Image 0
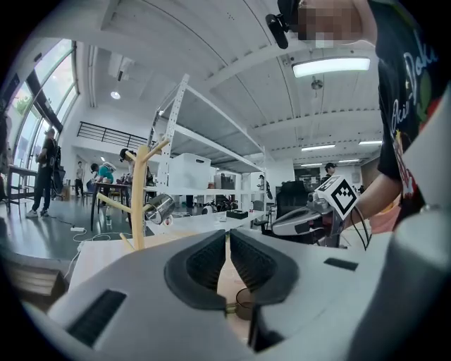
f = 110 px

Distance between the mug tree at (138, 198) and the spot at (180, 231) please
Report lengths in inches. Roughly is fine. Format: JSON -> {"result_in": 20}
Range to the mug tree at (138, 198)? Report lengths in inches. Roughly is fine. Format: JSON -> {"result_in": 6}
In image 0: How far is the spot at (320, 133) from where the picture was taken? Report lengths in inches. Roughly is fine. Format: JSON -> {"result_in": 101}
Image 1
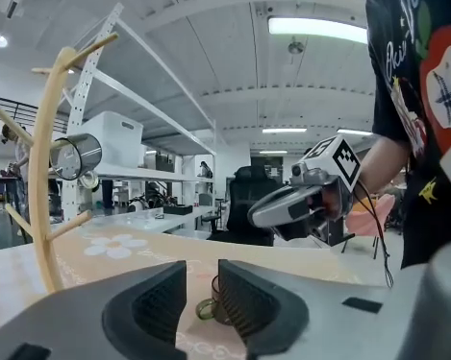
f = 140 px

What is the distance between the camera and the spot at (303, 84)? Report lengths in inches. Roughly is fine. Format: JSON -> {"result_in": 93}
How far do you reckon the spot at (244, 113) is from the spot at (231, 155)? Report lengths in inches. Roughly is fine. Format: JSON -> {"result_in": 74}
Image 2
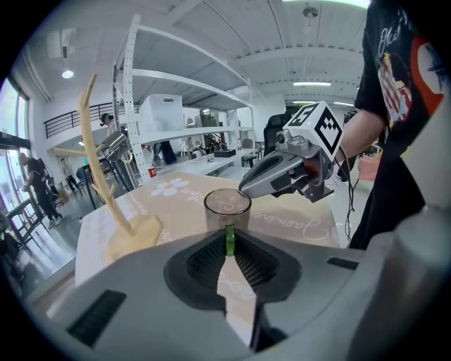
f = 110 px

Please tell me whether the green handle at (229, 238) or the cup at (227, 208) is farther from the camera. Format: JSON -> {"result": "cup"}
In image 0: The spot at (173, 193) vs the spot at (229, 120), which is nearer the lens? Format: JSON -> {"result": "spot at (173, 193)"}
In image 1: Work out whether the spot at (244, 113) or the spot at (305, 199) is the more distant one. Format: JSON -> {"result": "spot at (244, 113)"}
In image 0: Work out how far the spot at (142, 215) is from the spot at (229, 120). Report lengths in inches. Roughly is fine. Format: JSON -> {"result_in": 50}
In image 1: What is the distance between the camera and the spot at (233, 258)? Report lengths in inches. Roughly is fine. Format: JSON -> {"result_in": 12}
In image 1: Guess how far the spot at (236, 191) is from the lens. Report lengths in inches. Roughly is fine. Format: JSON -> {"result_in": 61}
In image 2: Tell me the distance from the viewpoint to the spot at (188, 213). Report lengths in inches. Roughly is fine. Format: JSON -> {"result_in": 11}
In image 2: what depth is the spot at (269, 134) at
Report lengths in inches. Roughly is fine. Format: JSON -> {"result_in": 51}
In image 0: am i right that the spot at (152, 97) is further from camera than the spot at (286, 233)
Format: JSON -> {"result": true}
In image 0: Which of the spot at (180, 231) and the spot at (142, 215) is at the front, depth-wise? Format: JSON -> {"result": "spot at (142, 215)"}
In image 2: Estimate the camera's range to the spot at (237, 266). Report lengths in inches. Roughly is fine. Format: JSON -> {"result_in": 6}
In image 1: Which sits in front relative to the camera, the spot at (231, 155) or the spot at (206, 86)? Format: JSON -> {"result": "spot at (206, 86)"}
